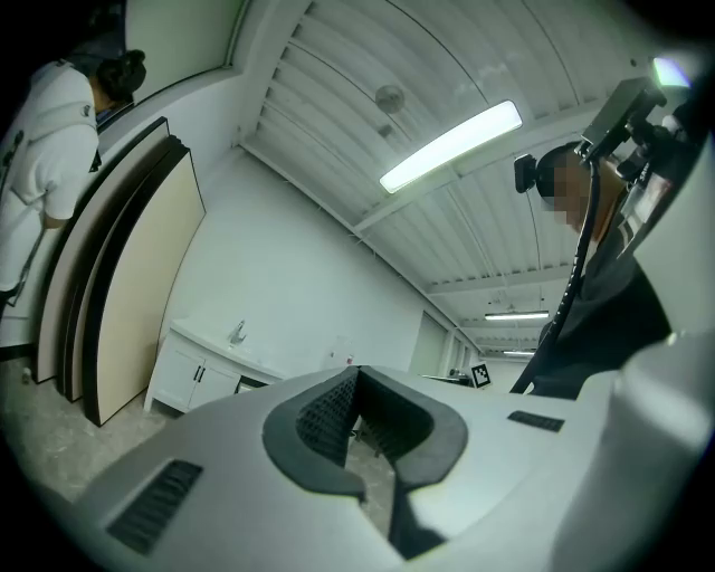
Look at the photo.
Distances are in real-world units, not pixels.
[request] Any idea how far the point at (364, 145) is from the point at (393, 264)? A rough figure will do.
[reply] Approximately 1.8 m
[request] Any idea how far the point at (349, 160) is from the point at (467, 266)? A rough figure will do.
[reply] Approximately 2.3 m
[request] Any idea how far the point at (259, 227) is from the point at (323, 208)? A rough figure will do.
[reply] Approximately 1.0 m
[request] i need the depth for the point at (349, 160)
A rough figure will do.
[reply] Approximately 1.7 m
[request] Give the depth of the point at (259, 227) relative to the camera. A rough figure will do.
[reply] Approximately 1.8 m
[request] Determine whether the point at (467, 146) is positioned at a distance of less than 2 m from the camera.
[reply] Yes
